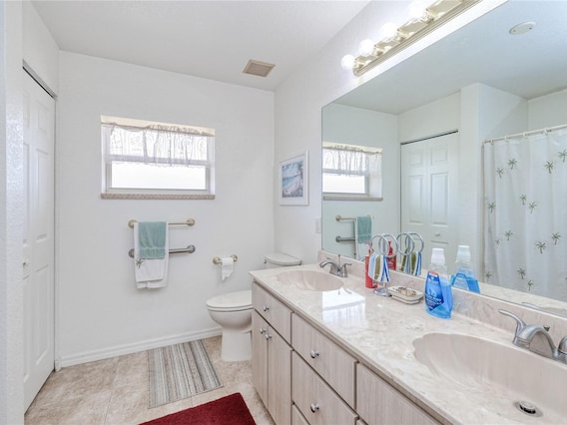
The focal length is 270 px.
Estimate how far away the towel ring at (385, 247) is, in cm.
145.6
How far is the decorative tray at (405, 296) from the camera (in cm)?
120.0
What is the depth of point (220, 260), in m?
2.486
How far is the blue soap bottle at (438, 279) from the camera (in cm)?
103.0
